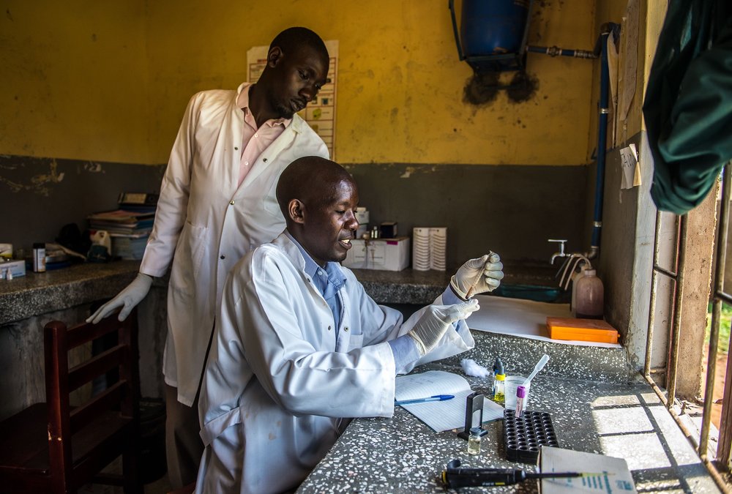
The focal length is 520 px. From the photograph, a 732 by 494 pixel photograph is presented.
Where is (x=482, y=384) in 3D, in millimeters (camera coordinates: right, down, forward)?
(329, 388, 1473)

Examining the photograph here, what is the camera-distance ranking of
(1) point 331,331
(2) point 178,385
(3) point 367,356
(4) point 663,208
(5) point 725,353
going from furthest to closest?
(5) point 725,353 → (2) point 178,385 → (1) point 331,331 → (3) point 367,356 → (4) point 663,208

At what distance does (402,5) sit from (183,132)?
1399mm

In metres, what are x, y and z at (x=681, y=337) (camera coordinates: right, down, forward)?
(0.87, 0.25, 1.43)

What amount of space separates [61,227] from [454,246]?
6.87 feet

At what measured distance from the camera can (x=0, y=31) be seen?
2455 mm

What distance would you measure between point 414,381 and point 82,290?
5.36ft

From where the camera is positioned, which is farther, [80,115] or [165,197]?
[80,115]

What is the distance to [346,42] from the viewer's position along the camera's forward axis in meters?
2.83

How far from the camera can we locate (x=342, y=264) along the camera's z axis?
8.66 feet

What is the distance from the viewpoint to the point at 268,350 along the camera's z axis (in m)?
1.17

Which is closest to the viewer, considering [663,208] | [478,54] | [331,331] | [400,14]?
[663,208]

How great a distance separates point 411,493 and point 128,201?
2.65 meters

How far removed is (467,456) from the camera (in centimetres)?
105

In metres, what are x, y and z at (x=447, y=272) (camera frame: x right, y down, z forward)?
(0.40, 0.13, 2.59)

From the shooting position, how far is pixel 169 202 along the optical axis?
201cm

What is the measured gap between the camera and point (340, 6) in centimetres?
282

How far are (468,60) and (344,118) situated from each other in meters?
0.78

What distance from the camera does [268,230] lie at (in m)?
1.87

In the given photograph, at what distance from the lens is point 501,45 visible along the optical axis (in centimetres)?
225

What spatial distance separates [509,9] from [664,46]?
4.94 feet

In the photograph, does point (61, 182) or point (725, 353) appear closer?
point (61, 182)

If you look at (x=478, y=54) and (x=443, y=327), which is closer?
(x=443, y=327)
